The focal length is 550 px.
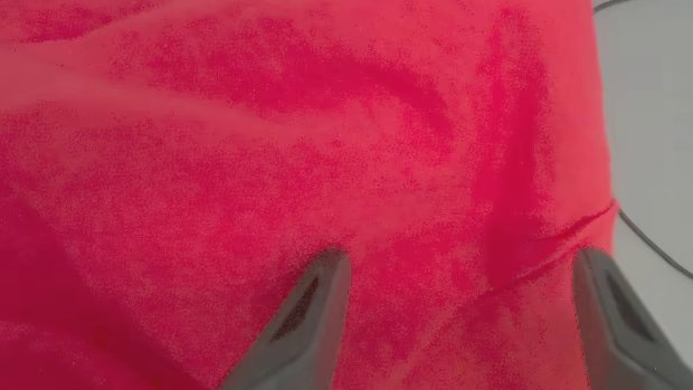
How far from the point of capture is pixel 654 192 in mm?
586

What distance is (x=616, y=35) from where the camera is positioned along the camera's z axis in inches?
24.76

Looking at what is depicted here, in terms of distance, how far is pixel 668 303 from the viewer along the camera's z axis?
21.88 inches

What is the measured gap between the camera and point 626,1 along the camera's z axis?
647 mm

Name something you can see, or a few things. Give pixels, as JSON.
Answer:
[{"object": "garment", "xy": [124, 193]}]
